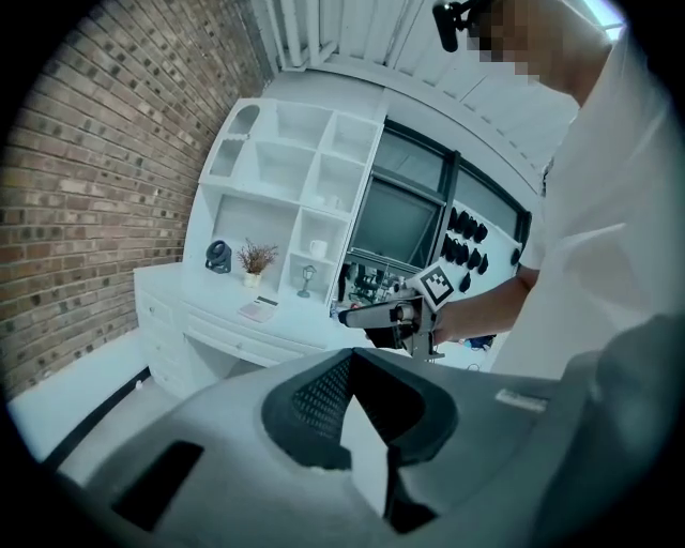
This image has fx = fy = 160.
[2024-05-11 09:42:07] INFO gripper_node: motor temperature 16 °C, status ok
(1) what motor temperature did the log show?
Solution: 16 °C
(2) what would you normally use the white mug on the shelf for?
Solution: drinking from
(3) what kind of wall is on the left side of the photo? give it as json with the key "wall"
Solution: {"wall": "brick"}
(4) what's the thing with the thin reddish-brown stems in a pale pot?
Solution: a potted plant
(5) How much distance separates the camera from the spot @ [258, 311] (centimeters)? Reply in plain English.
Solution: The spot @ [258, 311] appears at a camera distance of 57.9 centimetres.
